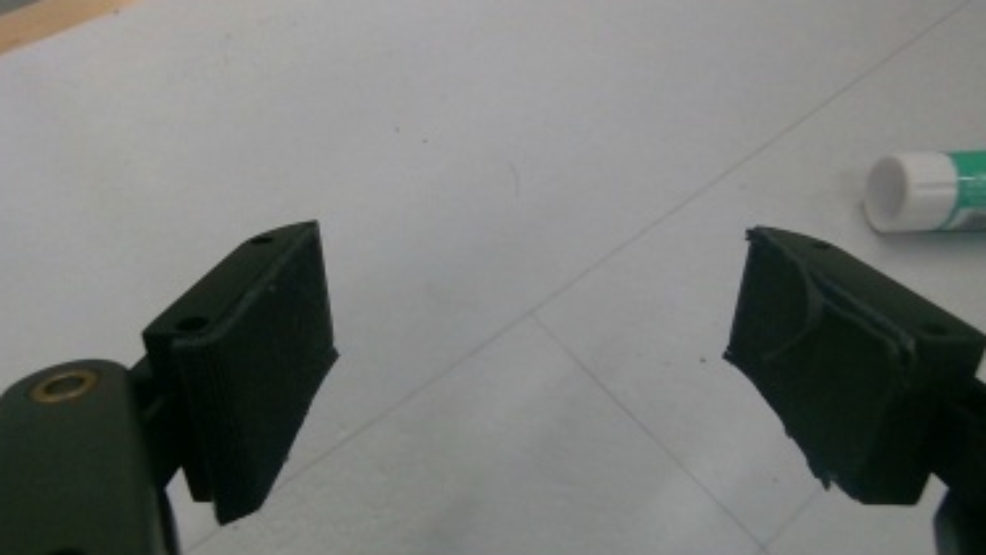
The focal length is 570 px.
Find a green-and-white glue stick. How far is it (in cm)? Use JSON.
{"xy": [963, 188], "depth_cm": 17.7}
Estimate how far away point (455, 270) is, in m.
0.196
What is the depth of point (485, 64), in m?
0.257
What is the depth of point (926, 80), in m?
0.231
